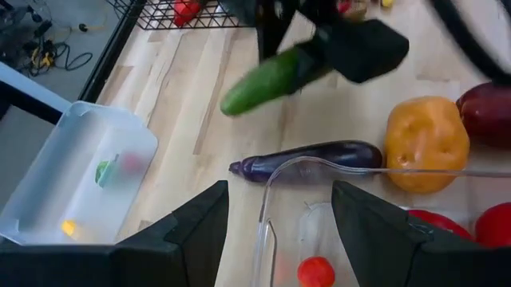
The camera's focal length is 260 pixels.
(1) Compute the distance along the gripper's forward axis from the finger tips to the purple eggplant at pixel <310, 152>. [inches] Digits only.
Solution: 6.0
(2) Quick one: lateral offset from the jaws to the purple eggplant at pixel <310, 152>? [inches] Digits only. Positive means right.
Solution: 1.7
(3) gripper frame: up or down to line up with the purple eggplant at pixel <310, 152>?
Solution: down
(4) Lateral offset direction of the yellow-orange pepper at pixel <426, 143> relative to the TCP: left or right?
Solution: right
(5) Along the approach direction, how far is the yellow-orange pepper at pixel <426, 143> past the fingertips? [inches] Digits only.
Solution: 4.2
